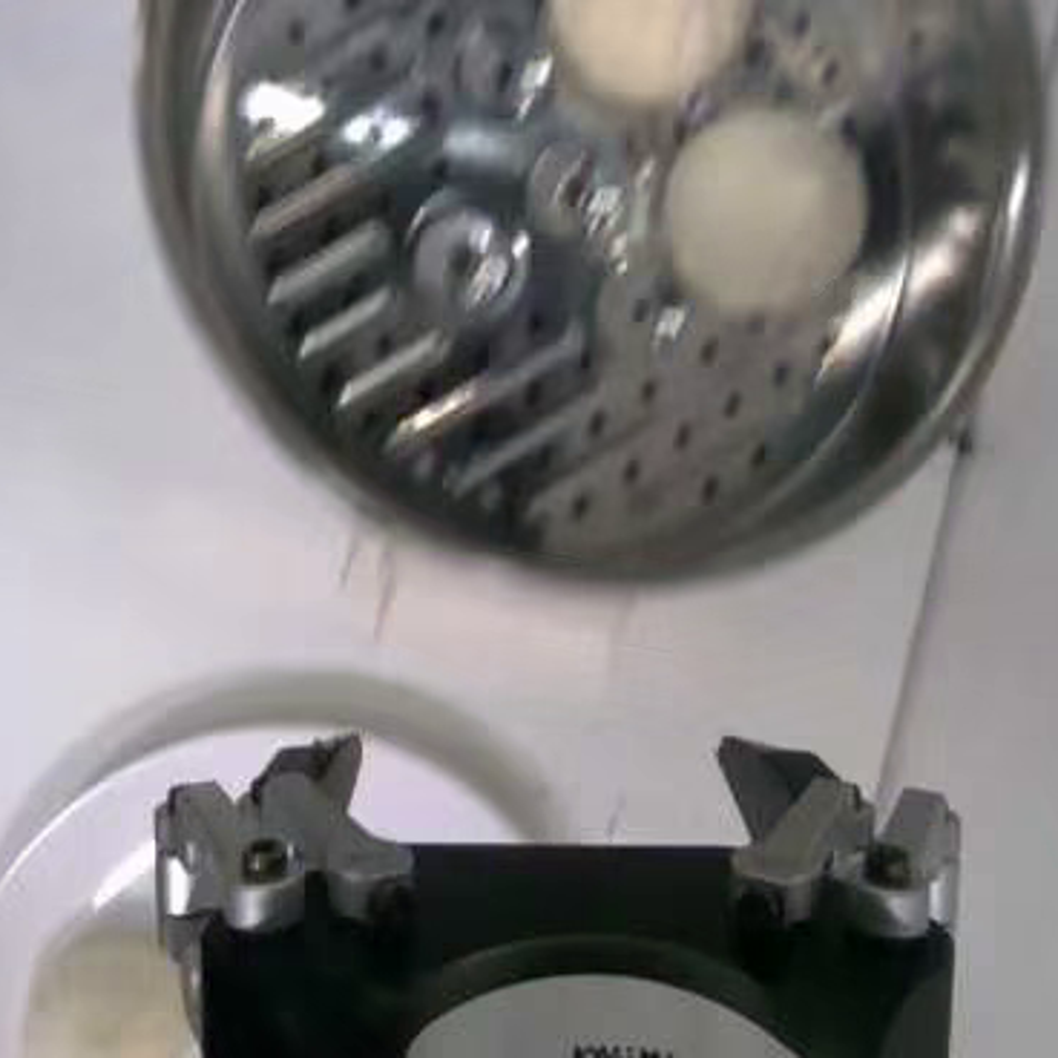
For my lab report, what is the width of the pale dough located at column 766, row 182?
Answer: Best guess: 0.071 m.
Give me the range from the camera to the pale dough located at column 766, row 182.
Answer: The pale dough located at column 766, row 182 sits about 0.328 m away.
